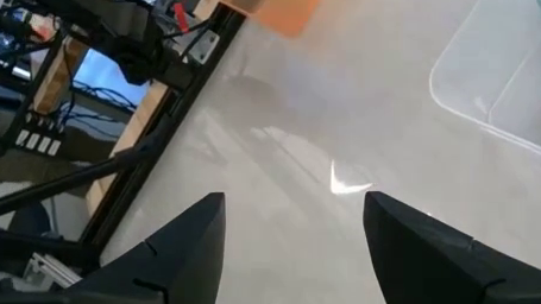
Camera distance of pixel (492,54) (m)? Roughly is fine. In this image, the depth of pixel (492,54) is roughly 0.31 m.
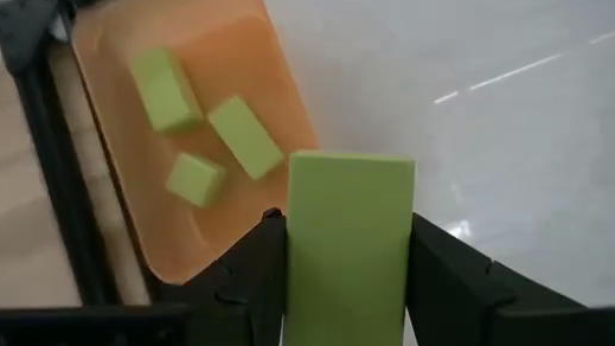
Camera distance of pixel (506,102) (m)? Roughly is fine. In this image, the depth of pixel (506,102) is roughly 0.28 m.
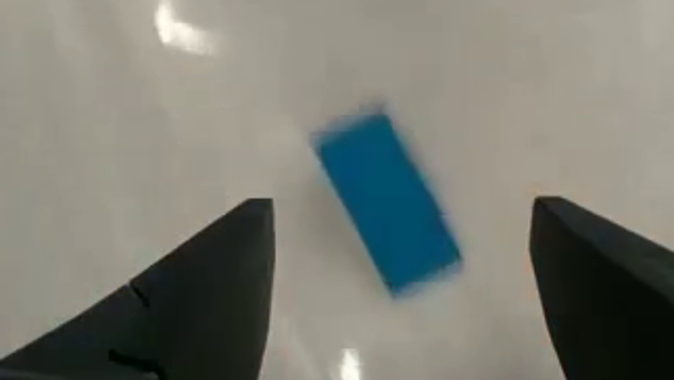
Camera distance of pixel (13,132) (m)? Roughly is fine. In this image, the depth of pixel (13,132) is roughly 0.31 m.
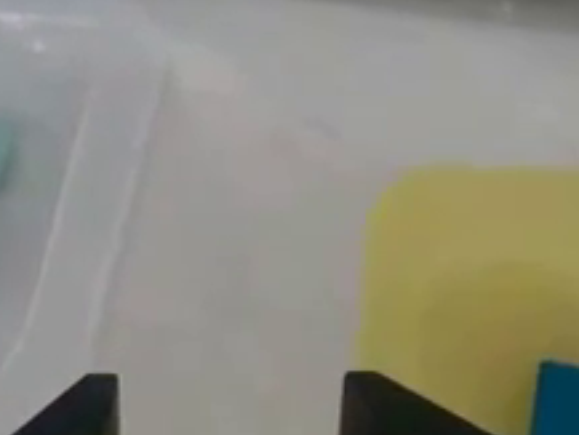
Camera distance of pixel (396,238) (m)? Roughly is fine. In this image, the depth of pixel (396,238) is roughly 0.32 m.
